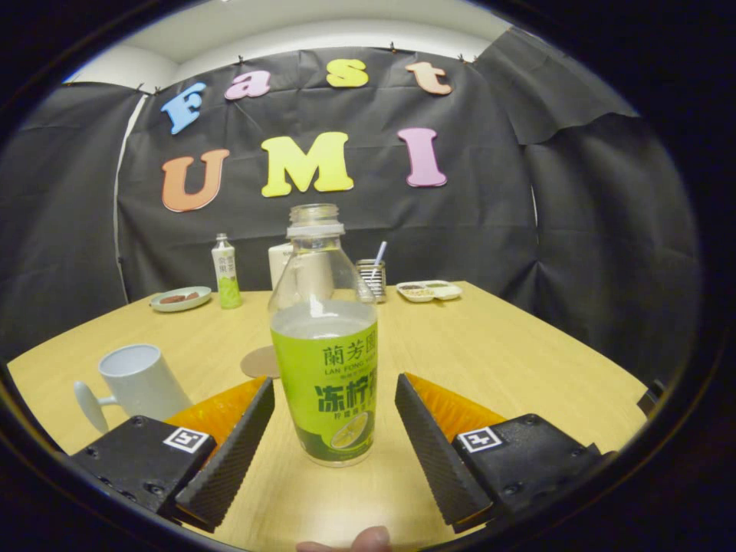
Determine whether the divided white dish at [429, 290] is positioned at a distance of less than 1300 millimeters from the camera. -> yes
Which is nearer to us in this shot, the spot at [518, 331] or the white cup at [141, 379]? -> the white cup at [141, 379]
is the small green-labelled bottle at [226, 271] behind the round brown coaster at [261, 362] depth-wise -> yes
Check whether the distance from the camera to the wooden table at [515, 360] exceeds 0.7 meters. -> no
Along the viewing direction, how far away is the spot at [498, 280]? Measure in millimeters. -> 845 millimeters
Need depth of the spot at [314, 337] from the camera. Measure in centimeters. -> 10.6 centimeters
